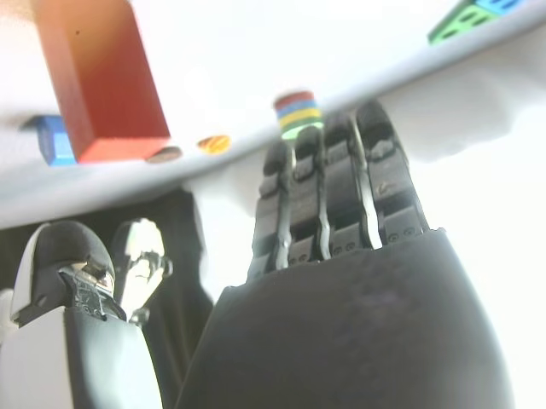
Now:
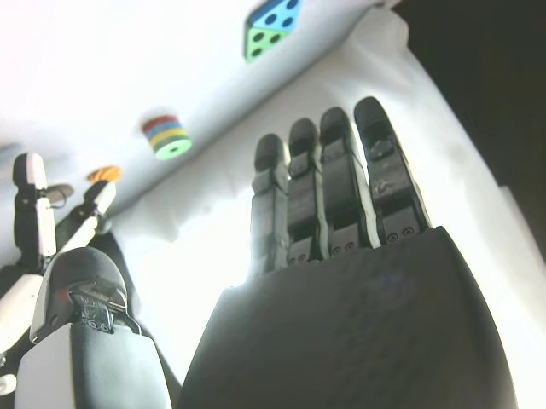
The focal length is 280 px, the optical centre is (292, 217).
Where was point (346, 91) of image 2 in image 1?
[516, 94]
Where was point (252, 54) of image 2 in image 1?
[443, 36]
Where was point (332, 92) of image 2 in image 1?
[495, 91]
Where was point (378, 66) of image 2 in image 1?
out of view
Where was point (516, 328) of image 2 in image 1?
out of view
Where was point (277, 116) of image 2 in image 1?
[411, 105]
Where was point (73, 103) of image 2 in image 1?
[235, 67]
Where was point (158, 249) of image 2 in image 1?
[236, 217]
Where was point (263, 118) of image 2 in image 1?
[392, 104]
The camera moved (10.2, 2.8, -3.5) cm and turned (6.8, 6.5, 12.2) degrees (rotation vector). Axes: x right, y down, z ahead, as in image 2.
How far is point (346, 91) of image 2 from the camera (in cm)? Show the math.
In image 1: (516, 94)
Lens distortion: small
Corrected for the turn = (516, 94) rotated by (-6.8, -6.5, -12.2) degrees = (436, 103)
Disparity in x = 436 - 346 = 90 px
Pixels from centre = 436 - 292 = 144 px
Depth = (focal length * move right - pixels from centre * move ahead) / disparity = (280 * 10.2 - 144 * (-3.5)) / 90 = (2856 - (-504)) / 90 = 3360 / 90 = 37.3 cm
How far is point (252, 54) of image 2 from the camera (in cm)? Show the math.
In image 1: (443, 36)
Lens distortion: small
Corrected for the turn = (443, 36) rotated by (-6.8, -6.5, -12.2) degrees = (363, 65)
Disparity in x = 363 - 252 = 111 px
Pixels from centre = 363 - 292 = 71 px
Depth = (focal length * move right - pixels from centre * move ahead) / disparity = (280 * 10.2 - 71 * (-3.5)) / 111 = (2856 - (-248.5)) / 111 = 3104.5 / 111 = 28.0 cm
